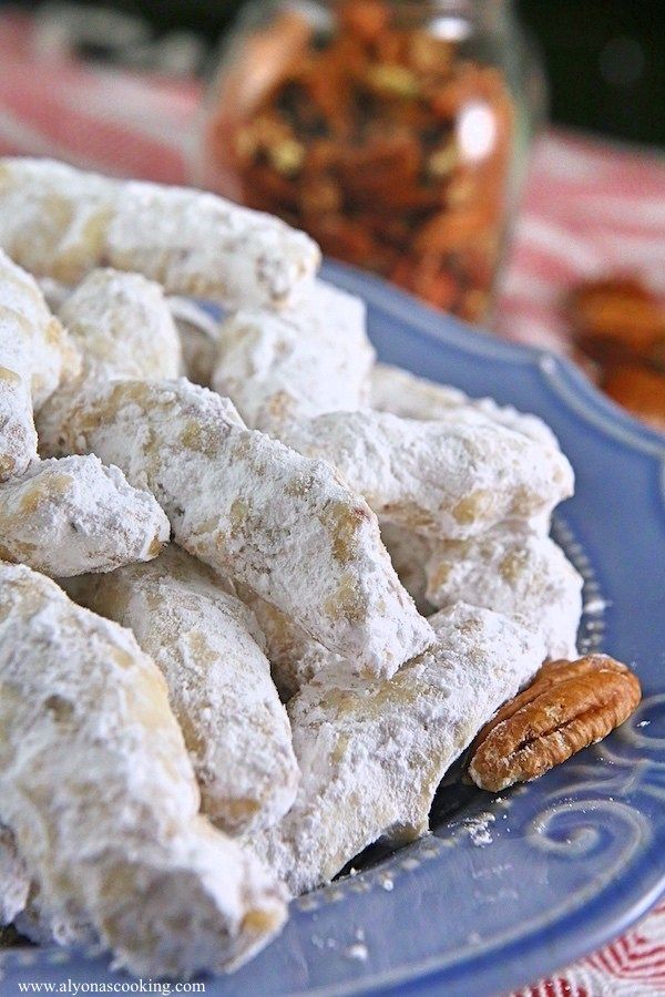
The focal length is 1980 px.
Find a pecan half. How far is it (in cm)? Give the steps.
Pixel: (553, 719)
Endpoints: (469, 774), (628, 670)
Apparent size = √((628 - 469)² + (774 - 670)²) = 190 px
True size ≈ 3.0 cm
Depth = focal length × true size / apparent size = 1980 × 3.0 / 190 = 31.3 cm
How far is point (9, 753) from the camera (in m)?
0.26
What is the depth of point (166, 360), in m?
0.34
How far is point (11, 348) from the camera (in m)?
0.31
